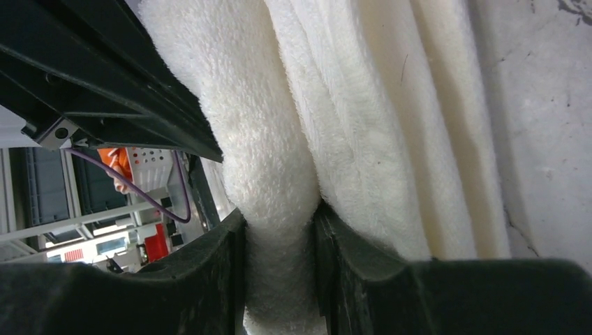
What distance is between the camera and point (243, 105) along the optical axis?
0.109m

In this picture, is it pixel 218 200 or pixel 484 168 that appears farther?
pixel 218 200

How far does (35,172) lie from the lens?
1.896 m

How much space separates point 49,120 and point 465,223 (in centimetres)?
18.4

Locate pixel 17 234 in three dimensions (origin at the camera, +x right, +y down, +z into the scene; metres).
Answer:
(-1.599, 0.368, 1.706)

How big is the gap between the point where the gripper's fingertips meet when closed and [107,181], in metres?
2.268

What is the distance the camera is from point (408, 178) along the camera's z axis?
0.084 meters

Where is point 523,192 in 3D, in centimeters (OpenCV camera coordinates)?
(5.9, 0.6, 7.8)

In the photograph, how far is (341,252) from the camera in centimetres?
8.3

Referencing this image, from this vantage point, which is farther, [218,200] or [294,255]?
[218,200]

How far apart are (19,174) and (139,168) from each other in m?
1.872

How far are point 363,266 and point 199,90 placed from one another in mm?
85

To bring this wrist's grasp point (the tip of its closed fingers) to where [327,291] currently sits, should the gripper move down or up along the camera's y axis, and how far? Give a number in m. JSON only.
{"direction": "down", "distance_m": 0.024}

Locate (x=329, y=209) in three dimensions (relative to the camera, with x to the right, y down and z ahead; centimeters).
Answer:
(1.3, 1.6, 12.5)

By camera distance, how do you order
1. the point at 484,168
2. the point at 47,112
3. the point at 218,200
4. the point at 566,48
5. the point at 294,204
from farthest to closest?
the point at 218,200
the point at 47,112
the point at 294,204
the point at 484,168
the point at 566,48

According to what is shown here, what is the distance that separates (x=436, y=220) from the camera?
0.084 meters

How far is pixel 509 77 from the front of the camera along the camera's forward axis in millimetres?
75

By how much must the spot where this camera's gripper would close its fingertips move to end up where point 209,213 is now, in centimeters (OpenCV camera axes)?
(-12.1, 4.4, 28.5)

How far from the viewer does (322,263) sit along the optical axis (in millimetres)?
108

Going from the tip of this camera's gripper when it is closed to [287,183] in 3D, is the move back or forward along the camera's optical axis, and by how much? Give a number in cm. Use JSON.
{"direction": "back", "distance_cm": 3.7}

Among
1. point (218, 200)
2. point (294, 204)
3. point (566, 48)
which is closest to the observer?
point (566, 48)

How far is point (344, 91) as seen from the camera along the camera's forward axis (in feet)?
0.299

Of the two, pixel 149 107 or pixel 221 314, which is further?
pixel 149 107

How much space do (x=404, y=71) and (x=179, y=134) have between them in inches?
3.61

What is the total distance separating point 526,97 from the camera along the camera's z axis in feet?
0.240

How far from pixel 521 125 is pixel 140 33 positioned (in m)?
0.132

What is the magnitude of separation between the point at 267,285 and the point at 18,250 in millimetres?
2354
